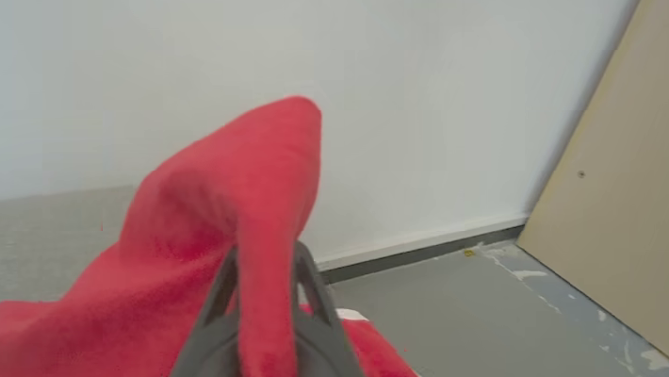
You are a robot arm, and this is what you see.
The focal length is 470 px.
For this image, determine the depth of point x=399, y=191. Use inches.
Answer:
Approximately 31.2in.
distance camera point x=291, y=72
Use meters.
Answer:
Point x=291, y=72 sits about 0.597m away.
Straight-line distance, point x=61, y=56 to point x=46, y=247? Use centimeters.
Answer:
24.5cm
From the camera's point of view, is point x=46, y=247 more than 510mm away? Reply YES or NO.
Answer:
NO
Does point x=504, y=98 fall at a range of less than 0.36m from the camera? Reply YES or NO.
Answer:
NO
